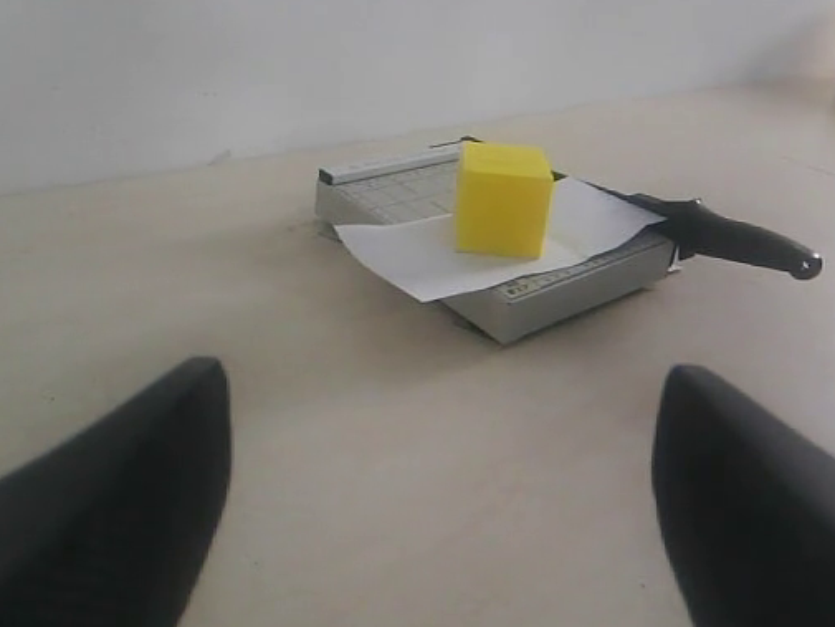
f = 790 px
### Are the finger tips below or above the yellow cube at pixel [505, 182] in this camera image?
below

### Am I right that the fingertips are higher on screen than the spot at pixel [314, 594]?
yes

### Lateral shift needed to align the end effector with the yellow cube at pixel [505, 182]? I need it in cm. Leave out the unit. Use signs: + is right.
4.4

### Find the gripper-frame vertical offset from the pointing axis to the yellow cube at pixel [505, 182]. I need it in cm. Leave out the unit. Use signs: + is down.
8.3

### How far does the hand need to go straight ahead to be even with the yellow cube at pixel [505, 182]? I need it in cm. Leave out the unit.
40.5

